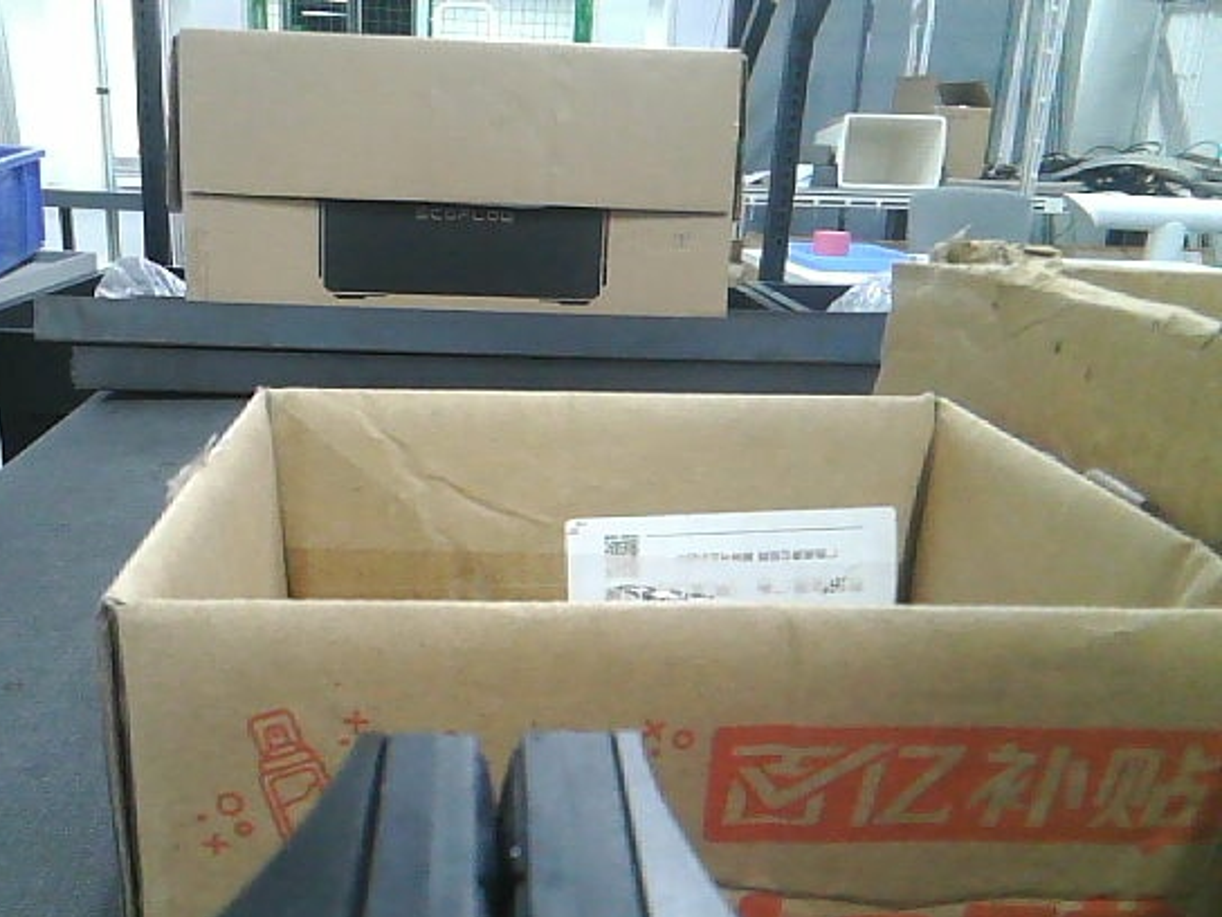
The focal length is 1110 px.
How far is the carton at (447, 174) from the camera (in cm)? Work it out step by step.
Actual span: about 47.6 cm
Endpoints: (180, 163), (732, 186)
Span in pixels = sqrt((732 - 180)^2 + (186 - 163)^2) = 552 px
Depth = focal length * actual span / span in pixels = 1110 * 47.6 / 552 = 95.7 cm
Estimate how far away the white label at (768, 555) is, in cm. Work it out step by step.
Actual span: about 10.6 cm
Endpoints: (567, 555), (895, 555)
Span in pixels = 895 - 567 = 328 px
Depth = focal length * actual span / span in pixels = 1110 * 10.6 / 328 = 35.9 cm
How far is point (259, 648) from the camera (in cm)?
18.9
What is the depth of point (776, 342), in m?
0.953
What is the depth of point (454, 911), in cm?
7.6
